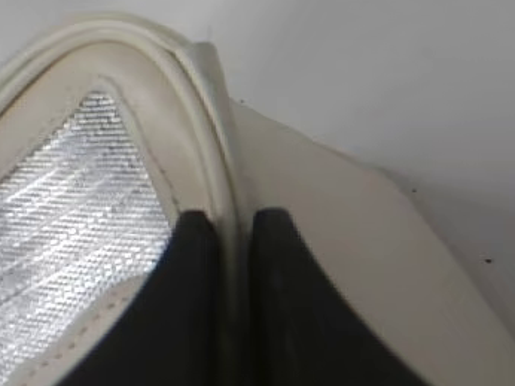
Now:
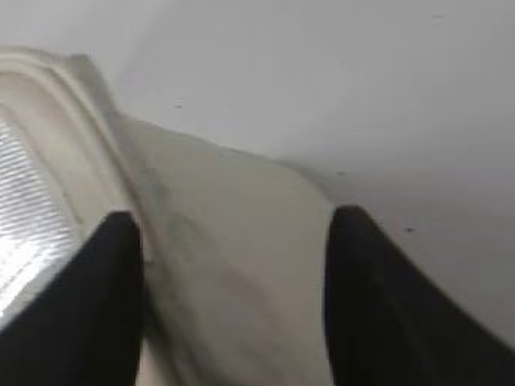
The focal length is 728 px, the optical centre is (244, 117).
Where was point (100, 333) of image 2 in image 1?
on the gripper
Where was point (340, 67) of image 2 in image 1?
[441, 68]
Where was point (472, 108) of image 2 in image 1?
out of view
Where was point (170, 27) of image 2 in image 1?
[253, 8]
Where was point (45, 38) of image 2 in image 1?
[118, 7]
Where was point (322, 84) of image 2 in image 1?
[419, 84]
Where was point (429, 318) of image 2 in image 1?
on the gripper
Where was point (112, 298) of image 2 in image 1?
on the gripper
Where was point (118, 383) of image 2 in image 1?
on the gripper
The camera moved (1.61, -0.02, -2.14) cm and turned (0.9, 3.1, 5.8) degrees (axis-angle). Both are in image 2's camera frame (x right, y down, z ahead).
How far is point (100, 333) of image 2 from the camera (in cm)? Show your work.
In image 1: it moves with the camera, so can't triangulate
Depth ≈ 8.9 cm
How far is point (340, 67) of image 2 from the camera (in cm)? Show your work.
In image 1: (441, 68)
Lens distortion: small
Corrected for the turn = (441, 68) rotated by (-0.9, -3.1, -5.8) degrees = (394, 63)
Disparity in x = 394 - 340 = 54 px
Pixels from centre = 394 - 244 = 150 px
Depth = (focal length · move right - pixels from centre · move ahead) / disparity = (728 · 1.61 - 150 · (-2.14)) / 54 = (1172.08 - (-321)) / 54 = 1493.08 / 54 = 27.6 cm
